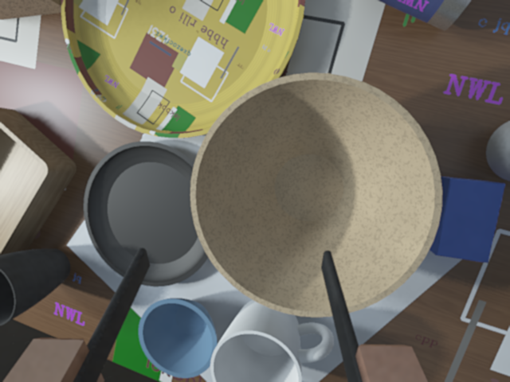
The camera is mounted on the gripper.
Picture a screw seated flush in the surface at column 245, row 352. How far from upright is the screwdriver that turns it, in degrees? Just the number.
84
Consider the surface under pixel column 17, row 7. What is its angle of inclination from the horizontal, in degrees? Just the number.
90
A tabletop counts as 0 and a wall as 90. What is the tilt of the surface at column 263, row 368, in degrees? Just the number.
85
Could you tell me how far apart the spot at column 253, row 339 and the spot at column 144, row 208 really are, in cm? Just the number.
18.5
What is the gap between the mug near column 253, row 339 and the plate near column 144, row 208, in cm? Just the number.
6.0
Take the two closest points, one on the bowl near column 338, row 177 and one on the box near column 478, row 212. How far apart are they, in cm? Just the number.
4.9
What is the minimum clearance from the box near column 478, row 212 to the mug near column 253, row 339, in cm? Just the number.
11.2
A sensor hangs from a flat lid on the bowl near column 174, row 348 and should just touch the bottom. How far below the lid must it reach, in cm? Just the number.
3.4
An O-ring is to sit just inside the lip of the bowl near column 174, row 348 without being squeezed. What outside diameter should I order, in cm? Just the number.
7.5
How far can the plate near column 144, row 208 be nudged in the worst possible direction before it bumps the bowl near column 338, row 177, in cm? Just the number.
3.9
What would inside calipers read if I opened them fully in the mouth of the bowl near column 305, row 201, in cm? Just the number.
16.2
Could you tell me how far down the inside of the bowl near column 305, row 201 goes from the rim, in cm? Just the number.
7.9
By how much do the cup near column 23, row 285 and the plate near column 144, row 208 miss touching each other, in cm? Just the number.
5.0
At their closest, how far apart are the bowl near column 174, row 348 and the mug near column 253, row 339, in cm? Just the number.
0.6
